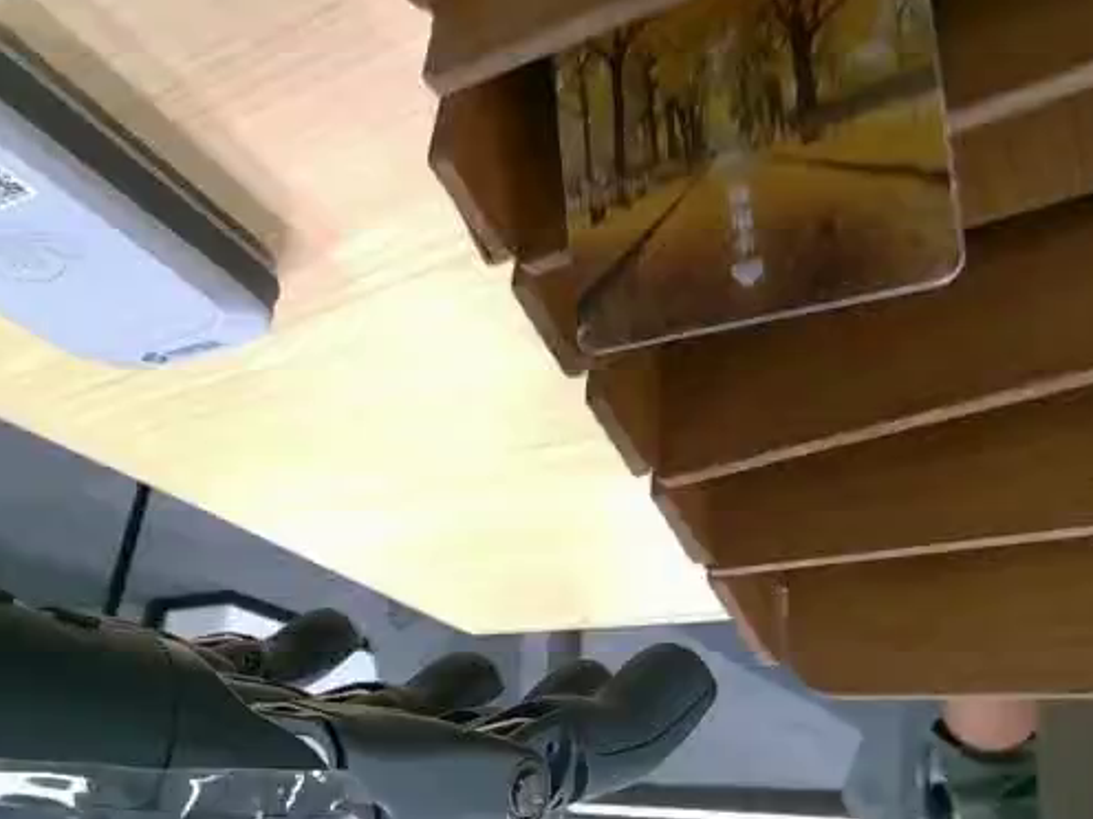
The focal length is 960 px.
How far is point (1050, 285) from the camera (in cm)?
15.0
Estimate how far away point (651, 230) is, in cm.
14.3
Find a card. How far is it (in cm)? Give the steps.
Location: (761, 135)
Opposite edges: (563, 170), (941, 96)
Apparent size = √((941 - 563)² + (170 - 96)²) = 385 px
Physical size ≈ 5.4 cm
Distance = focal length × physical size / apparent size = 960 × 5.4 / 385 = 13.5 cm
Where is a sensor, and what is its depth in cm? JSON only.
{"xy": [56, 234], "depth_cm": 27.9}
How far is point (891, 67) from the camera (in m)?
0.12
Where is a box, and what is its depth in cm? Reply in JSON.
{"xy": [1078, 331], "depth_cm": 14.5}
